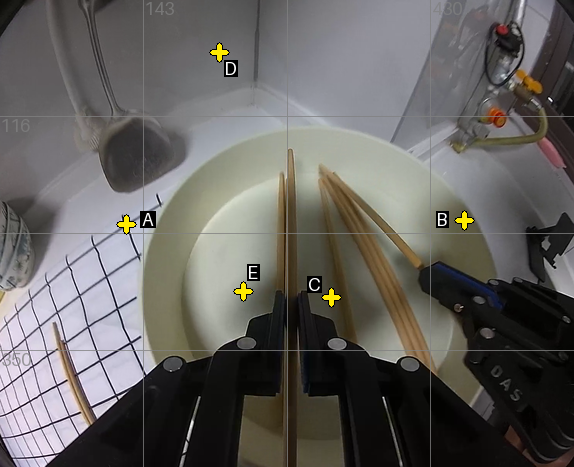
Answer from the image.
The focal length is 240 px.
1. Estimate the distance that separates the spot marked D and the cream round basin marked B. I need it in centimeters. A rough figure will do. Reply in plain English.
Best guess: 39 centimeters.
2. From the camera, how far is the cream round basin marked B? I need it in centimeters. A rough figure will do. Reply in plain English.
Estimated at 19 centimeters.
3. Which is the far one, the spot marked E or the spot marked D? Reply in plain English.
Probably the spot marked D.
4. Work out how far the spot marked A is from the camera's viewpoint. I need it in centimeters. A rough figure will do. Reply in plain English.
Looks like 21 centimeters.
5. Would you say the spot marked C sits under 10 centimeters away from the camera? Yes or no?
no
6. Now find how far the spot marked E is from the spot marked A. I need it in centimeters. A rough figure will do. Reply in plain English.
It's about 15 centimeters.
